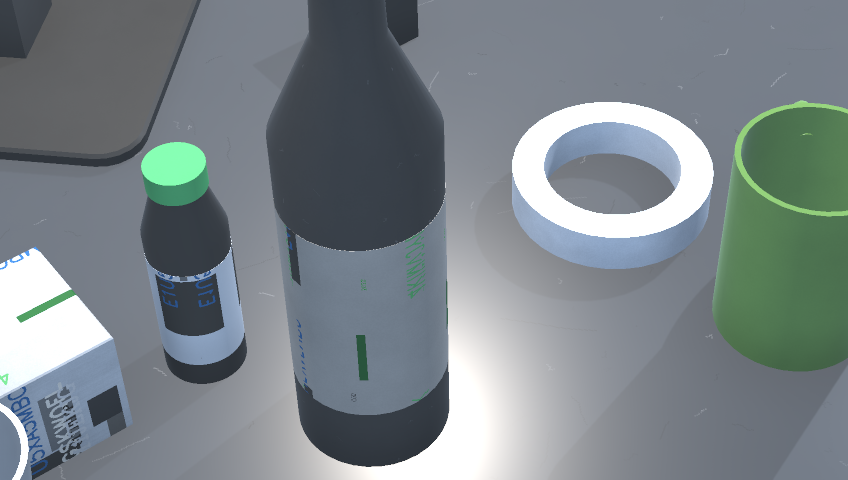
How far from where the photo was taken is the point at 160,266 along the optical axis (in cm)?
80.4

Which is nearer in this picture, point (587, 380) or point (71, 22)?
point (587, 380)

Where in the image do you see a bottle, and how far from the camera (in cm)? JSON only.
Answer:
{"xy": [191, 266], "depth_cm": 80.0}

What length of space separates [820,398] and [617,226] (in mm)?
141

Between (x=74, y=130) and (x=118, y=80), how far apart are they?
49mm

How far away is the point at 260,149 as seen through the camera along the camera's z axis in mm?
986

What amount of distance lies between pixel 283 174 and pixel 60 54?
38.4cm

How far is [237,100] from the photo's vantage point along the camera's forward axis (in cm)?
101.8

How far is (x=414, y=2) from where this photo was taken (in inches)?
40.77

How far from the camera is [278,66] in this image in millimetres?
1040

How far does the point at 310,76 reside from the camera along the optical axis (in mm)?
678

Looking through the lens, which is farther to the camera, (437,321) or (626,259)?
(626,259)

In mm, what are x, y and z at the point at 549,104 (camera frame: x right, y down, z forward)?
(75, -81, 1009)

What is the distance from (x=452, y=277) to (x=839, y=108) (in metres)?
0.222

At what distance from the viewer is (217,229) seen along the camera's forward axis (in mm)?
800

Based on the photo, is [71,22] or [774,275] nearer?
[774,275]

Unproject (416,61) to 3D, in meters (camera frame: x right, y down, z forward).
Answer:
(-0.005, -0.110, 1.041)

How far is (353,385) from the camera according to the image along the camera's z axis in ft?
2.553
